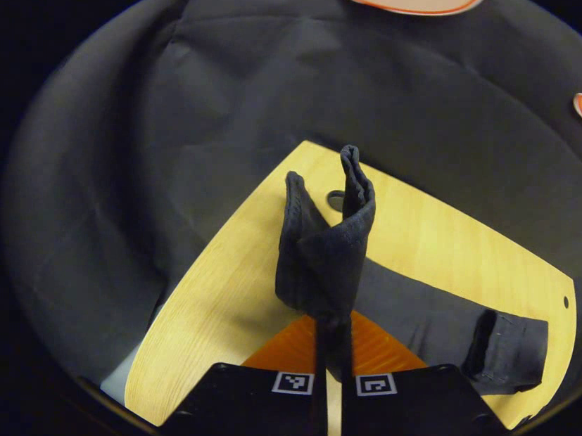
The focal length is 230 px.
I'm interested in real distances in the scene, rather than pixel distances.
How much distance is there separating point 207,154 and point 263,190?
221mm

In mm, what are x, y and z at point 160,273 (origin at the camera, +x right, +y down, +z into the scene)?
(-581, 267, 842)

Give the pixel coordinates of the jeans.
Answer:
[508,351]

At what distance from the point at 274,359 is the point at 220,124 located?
0.521m

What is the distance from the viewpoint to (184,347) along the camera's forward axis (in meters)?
0.249

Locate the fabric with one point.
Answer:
[325, 242]

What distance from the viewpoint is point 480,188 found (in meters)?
0.352

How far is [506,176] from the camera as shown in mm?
290

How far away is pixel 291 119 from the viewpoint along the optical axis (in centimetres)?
41.3

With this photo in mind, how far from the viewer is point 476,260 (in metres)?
0.381

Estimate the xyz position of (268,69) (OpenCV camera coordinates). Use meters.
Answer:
(-0.059, -0.310, 0.335)

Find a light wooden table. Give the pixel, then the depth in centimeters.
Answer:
[448, 242], 40.7 centimeters

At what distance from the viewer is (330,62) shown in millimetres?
290

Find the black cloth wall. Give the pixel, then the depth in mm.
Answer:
[307, 88], 345 mm

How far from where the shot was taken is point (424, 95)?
27.5 cm

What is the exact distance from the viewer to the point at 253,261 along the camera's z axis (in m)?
0.348

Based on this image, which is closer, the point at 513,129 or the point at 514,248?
the point at 513,129

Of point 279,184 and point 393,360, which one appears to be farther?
point 279,184

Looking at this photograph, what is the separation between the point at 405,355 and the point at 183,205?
0.685 m

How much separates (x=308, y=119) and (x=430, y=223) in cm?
36.3
